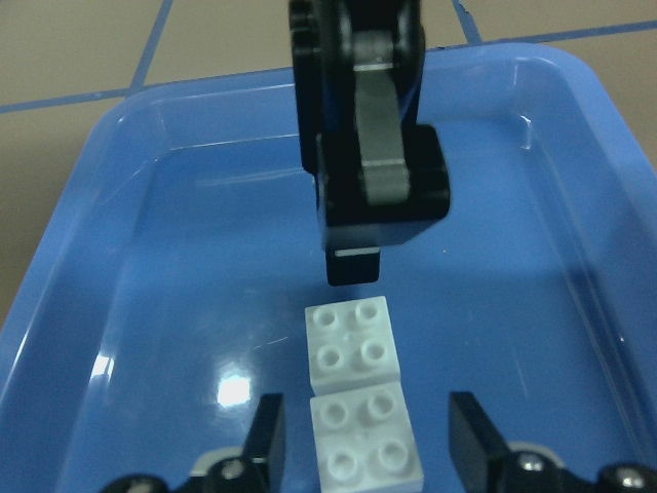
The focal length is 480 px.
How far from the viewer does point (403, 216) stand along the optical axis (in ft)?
0.323

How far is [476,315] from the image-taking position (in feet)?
0.644

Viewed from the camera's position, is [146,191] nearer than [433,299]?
No

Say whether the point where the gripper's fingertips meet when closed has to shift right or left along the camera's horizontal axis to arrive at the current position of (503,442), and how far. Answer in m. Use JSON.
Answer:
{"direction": "right", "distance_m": 0.032}

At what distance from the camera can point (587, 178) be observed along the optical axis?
0.692ft

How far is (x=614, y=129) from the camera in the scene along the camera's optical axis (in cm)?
20.7

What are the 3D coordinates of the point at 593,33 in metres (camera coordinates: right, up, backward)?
(0.169, 0.137, -0.306)

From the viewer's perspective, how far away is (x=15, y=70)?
0.379m

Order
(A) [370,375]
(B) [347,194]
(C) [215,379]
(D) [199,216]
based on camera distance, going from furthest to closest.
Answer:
1. (D) [199,216]
2. (C) [215,379]
3. (A) [370,375]
4. (B) [347,194]

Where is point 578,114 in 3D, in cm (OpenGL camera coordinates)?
(11.5, 6.1, -22.0)

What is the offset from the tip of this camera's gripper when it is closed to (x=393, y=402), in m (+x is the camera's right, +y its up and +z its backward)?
(0.009, 0.006, 0.003)

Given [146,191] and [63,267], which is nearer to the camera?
[63,267]

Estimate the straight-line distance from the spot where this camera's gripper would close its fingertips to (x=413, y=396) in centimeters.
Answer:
2.8

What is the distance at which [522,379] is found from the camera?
0.178 meters

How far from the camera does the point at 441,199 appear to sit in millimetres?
96

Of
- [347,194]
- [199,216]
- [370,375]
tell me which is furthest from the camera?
[199,216]

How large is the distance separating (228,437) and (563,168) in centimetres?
19.2

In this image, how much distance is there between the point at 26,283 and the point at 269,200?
0.115 m

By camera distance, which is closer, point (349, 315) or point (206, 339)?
point (349, 315)

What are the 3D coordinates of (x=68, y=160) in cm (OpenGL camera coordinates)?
(-16.4, 5.4, -29.8)

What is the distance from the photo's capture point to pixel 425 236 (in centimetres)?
22.4

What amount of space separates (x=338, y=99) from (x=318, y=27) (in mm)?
15

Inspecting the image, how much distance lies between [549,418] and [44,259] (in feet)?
0.695

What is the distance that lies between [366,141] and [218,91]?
188mm

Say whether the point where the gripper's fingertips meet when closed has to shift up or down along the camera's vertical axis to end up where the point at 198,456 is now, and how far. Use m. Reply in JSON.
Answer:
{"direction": "down", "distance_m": 0.020}

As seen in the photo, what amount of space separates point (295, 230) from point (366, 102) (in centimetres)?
14.0

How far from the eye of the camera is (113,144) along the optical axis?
0.253 metres
